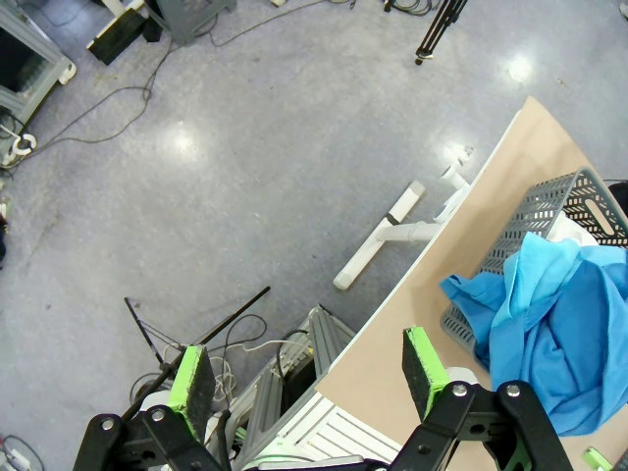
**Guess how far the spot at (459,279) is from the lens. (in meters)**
Approximately 0.395 m.

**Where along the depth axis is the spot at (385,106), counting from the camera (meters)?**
I'd estimate 1.363 m.

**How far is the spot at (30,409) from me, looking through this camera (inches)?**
51.1 in from the camera.

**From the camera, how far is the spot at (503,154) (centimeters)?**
Depth: 49.3 cm.

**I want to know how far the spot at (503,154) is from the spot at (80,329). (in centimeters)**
Close to 165.6 cm.

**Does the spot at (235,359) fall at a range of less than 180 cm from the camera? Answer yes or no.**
Yes.

